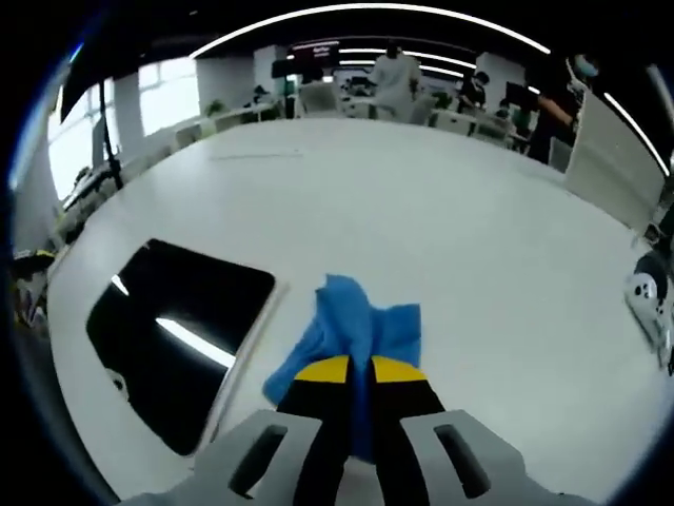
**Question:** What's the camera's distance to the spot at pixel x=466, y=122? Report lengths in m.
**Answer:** 2.057 meters.

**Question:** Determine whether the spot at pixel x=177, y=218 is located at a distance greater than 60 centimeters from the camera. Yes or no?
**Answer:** No

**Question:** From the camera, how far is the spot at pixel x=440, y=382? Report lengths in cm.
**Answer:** Roughly 11.6 centimeters from the viewpoint.

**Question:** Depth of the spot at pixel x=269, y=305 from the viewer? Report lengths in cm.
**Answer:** 15.4 centimeters.

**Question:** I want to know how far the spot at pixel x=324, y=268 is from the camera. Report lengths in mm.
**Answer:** Around 188 millimeters.

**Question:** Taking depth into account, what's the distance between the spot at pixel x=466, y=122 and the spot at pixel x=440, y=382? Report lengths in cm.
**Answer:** roughly 293.8 centimeters

